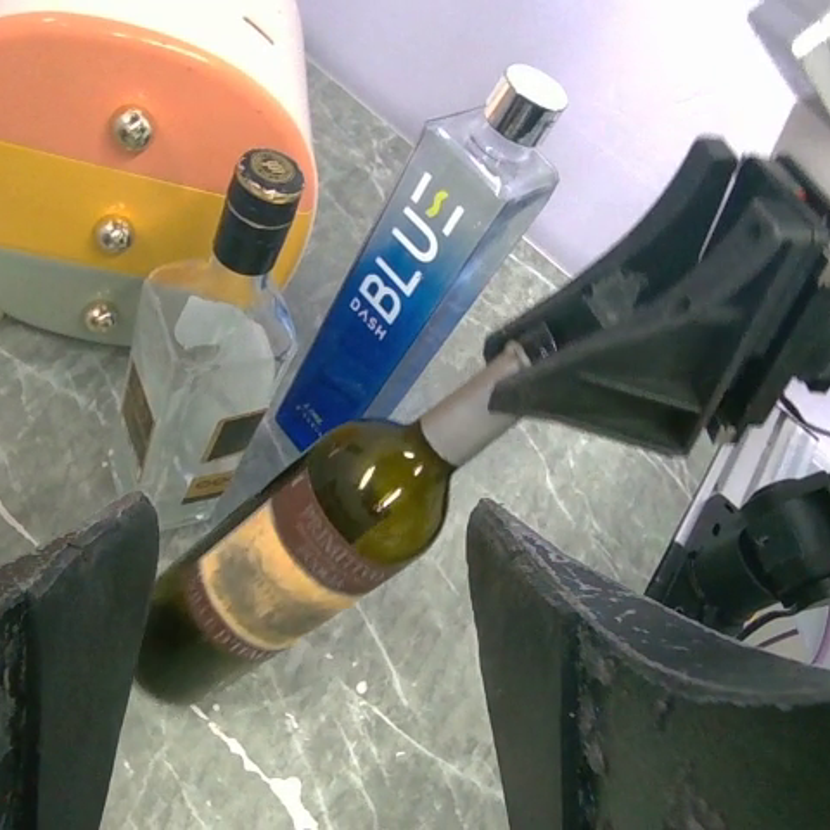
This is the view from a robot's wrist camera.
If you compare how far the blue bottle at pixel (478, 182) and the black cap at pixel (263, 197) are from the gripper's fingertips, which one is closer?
The black cap
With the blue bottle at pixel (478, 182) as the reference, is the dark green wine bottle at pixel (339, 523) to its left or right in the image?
Left
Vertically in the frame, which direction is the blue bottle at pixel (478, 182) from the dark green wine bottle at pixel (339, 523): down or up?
Up
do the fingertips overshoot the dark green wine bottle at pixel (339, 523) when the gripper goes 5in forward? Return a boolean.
True
